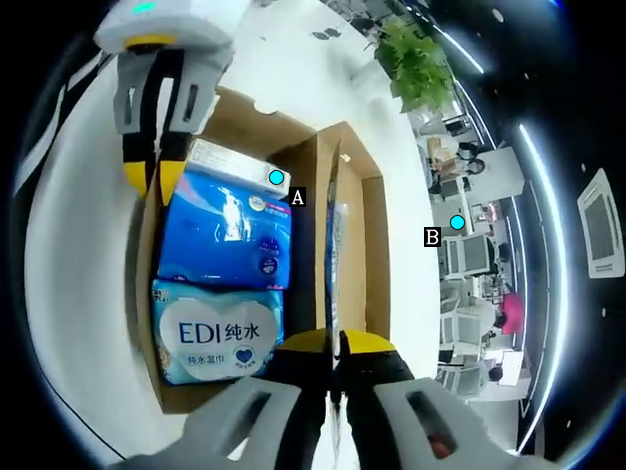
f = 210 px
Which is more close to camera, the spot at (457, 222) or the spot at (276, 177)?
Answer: spot at (276, 177)
